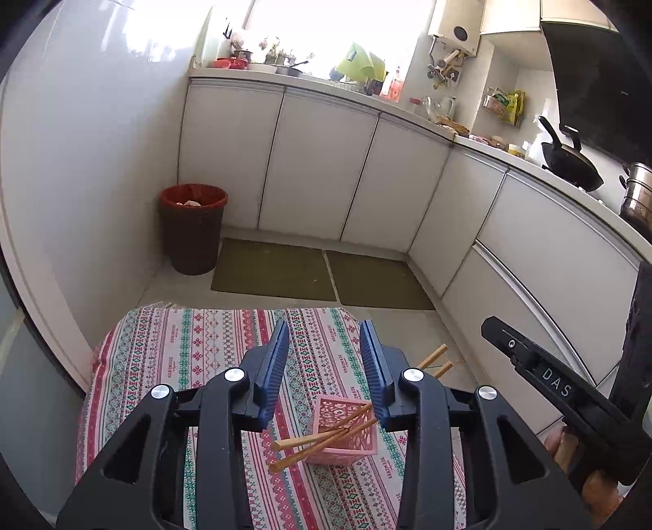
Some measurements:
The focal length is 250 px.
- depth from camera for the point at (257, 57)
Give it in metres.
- Estimated at 1.076 metres.
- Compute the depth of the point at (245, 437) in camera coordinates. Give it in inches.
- Around 11.5 inches.
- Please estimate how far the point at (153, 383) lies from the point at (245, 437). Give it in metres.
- About 0.175 metres apart.
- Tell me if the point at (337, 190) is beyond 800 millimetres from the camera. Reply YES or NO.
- YES
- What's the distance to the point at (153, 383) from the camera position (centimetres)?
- Depth: 30.7 centimetres.
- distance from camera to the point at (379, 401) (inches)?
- Looks like 3.1 inches.
